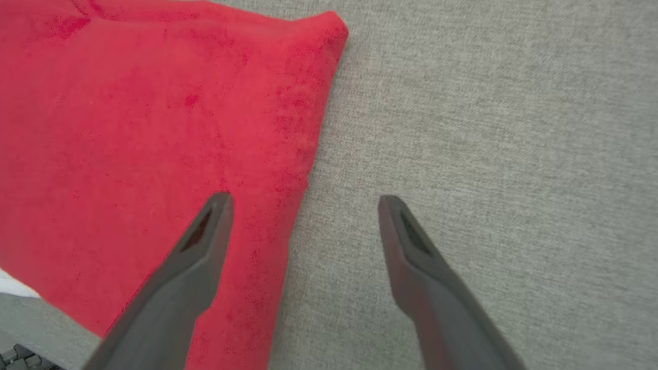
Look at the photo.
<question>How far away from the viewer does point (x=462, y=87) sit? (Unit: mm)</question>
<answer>The distance between the lens and point (x=462, y=87) is 154 mm.</answer>
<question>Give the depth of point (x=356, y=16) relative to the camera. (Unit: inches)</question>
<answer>From the viewpoint of this photo, point (x=356, y=16) is 6.5 in away.</answer>
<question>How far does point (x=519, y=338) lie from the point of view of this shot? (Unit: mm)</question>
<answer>Point (x=519, y=338) is at a depth of 144 mm.</answer>
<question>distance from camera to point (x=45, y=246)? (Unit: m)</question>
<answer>The distance from the camera to point (x=45, y=246) is 0.170 m.</answer>
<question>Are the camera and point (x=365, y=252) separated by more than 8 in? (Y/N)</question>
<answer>N</answer>
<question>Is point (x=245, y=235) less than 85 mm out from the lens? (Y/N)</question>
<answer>N</answer>
